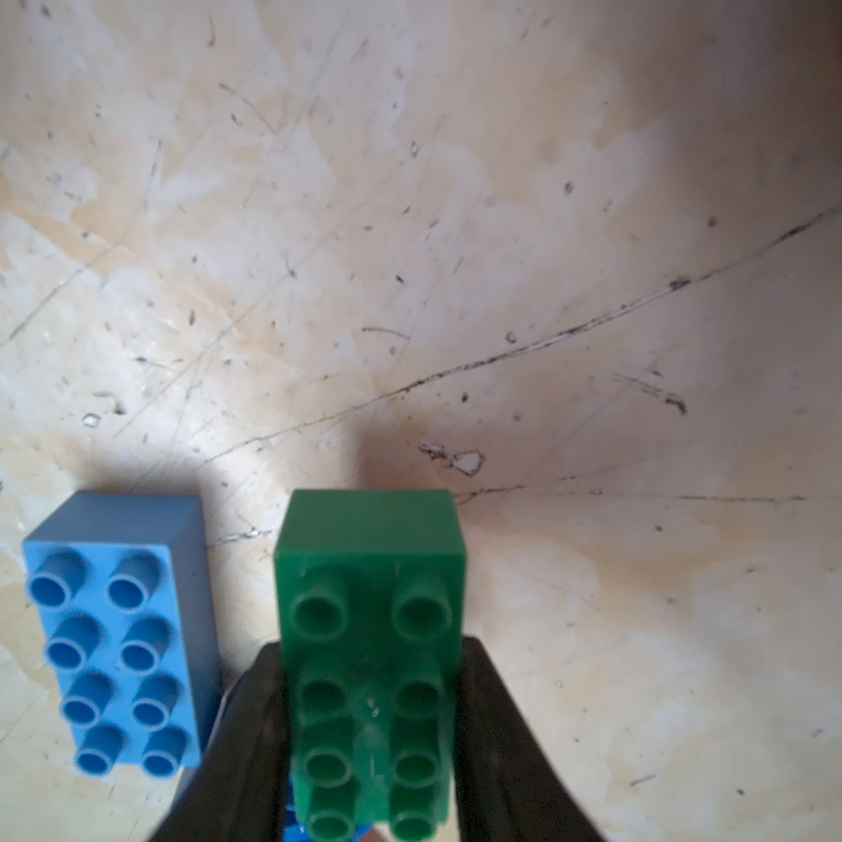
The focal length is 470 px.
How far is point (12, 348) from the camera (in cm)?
10.4
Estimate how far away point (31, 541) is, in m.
0.10
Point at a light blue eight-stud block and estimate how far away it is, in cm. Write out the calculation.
Position in the image: (119, 626)
Edges: (107, 496), (139, 766)
Apparent span = √((139 - 107)² + (766 - 496)²) = 272 px
Actual span ≈ 6.5 cm
Distance = focal length · actual span / apparent span = 470 · 6.5 / 272 = 11.2 cm
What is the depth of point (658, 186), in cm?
9.3
